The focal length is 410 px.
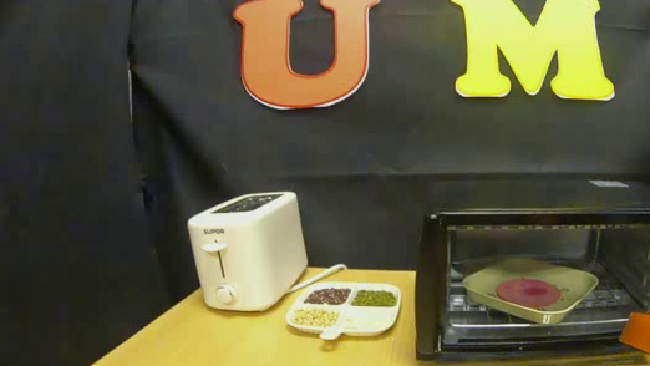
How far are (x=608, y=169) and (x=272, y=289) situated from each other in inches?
28.29

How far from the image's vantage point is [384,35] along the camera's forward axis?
0.79 m

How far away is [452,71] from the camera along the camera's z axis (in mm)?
772

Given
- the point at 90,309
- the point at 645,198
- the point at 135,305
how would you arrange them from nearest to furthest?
the point at 645,198 < the point at 90,309 < the point at 135,305

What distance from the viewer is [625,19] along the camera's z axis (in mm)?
645

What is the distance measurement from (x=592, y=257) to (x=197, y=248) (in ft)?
2.02

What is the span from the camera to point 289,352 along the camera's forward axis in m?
0.45

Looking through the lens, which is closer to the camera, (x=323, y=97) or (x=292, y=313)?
(x=292, y=313)

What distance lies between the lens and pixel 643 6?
622mm

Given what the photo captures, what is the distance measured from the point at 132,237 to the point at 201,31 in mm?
566

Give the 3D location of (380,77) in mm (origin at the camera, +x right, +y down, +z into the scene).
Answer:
(110, -253, 805)

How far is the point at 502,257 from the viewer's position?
53.0 centimetres

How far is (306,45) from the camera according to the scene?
0.83m

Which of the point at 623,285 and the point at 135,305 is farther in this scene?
the point at 135,305

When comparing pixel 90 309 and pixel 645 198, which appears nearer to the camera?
pixel 645 198

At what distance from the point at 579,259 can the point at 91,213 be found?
95.6 cm

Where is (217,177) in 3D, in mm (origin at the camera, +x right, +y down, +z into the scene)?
(-247, -18, 888)

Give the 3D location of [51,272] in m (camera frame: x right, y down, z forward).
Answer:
(-0.585, 0.187, 0.673)

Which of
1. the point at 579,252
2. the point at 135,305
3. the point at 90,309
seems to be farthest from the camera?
the point at 135,305

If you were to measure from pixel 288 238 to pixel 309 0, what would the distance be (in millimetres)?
592

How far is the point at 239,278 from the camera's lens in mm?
560

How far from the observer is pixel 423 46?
781mm

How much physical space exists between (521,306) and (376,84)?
23.24 inches
